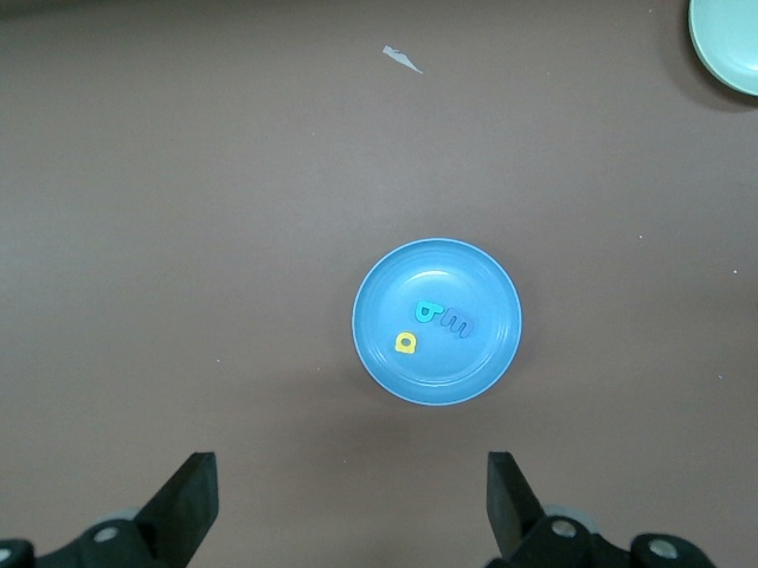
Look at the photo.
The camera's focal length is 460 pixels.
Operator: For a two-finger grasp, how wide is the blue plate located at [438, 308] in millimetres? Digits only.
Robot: 195
